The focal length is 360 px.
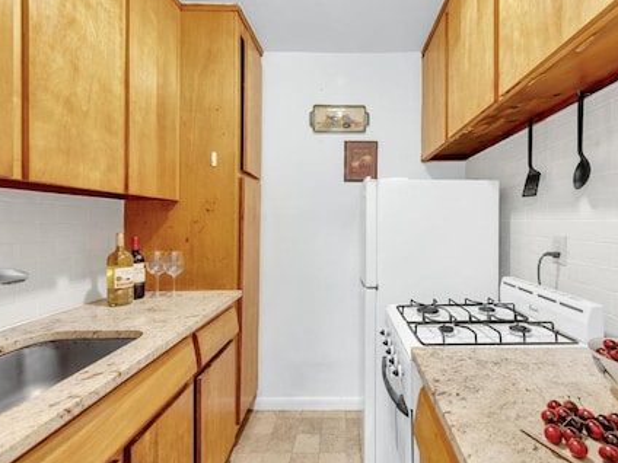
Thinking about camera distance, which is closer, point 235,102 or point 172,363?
point 172,363

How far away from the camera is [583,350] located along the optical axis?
998 millimetres

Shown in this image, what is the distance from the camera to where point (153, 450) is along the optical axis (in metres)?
1.13

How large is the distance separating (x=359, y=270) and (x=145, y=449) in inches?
61.0

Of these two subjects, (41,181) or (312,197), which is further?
(312,197)

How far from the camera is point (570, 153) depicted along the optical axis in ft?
4.33

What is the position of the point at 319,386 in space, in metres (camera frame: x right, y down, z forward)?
(0.09, 1.06, 2.42)

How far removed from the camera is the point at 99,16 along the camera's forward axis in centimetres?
142

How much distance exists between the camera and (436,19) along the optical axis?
1968 millimetres

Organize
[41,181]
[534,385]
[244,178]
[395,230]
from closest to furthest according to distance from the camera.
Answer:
[534,385] → [41,181] → [395,230] → [244,178]

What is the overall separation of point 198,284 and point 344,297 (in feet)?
3.11

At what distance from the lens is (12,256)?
1450 millimetres

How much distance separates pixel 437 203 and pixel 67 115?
4.89 ft

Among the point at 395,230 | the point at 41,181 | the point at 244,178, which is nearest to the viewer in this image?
the point at 41,181

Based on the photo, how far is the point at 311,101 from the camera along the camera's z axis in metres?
2.47

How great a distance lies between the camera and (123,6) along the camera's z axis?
155 cm

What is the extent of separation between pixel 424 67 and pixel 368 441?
2.23 m

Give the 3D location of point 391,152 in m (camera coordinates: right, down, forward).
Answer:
(0.58, -0.54, 2.43)

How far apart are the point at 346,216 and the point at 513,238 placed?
1.06 m

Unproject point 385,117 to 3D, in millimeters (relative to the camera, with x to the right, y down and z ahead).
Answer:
(541, -781, 2432)

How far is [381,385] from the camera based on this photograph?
1.65 m

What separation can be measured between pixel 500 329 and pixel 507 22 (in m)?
1.05
